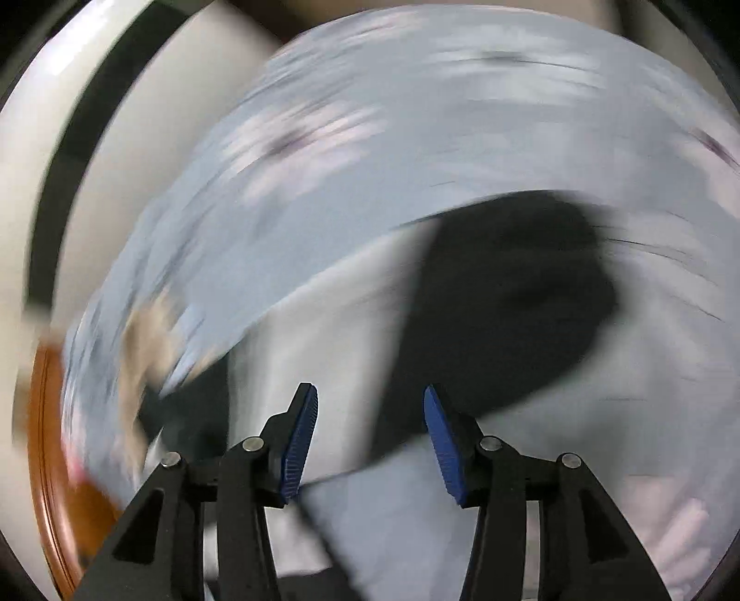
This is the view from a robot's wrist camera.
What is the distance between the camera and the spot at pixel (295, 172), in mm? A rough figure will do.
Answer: 281 mm
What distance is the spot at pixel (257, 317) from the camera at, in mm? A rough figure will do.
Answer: 272 mm
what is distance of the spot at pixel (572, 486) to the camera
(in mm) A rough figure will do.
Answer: 53 mm
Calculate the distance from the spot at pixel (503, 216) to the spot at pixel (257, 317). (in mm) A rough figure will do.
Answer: 238 mm
